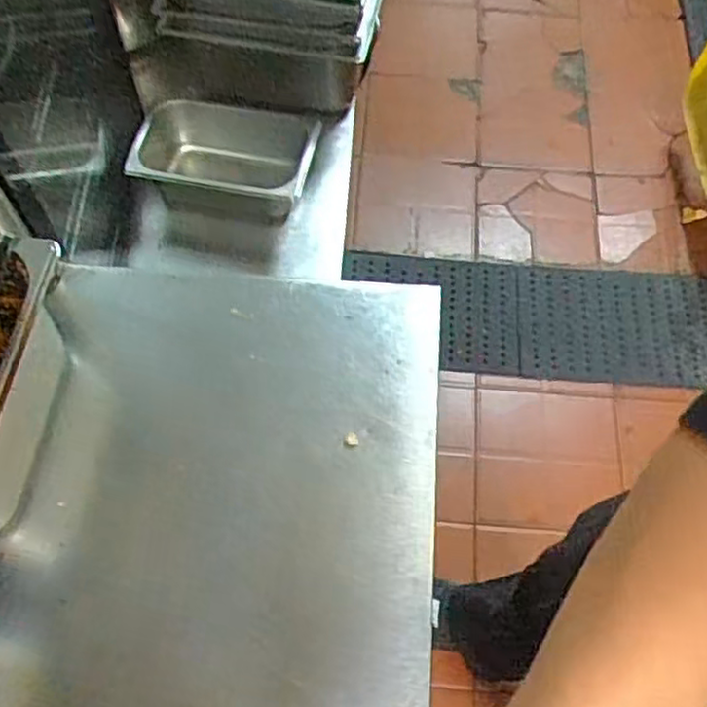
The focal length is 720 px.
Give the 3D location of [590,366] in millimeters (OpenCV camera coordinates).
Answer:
(541, 30, 1634)

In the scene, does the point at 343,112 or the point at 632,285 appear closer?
the point at 343,112

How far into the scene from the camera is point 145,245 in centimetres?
105.9

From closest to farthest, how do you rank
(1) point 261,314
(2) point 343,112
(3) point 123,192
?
(1) point 261,314 → (3) point 123,192 → (2) point 343,112

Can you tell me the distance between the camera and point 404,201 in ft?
5.661

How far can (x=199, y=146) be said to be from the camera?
110.1 centimetres

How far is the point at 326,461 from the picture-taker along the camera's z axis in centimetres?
68.1

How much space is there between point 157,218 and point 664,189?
1279mm

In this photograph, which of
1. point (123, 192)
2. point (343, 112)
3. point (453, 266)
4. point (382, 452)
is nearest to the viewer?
point (382, 452)

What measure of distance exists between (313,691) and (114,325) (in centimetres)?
41.9

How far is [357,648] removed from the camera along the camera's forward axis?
0.606 m

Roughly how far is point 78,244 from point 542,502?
0.984 meters

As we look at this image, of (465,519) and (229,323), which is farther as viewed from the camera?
(465,519)

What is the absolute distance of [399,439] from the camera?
0.682 meters

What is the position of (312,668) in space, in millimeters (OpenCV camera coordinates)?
(-35, 265, 601)

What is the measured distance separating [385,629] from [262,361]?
28.6 centimetres

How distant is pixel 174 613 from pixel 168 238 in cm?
61.6

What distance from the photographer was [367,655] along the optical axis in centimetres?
60.4

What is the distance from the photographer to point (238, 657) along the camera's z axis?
2.004 feet

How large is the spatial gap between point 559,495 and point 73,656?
105.0 cm

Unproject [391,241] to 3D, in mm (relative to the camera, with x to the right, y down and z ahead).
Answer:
(92, -268, 1719)

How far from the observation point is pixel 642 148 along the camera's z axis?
1.823m

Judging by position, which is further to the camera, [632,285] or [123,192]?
[632,285]
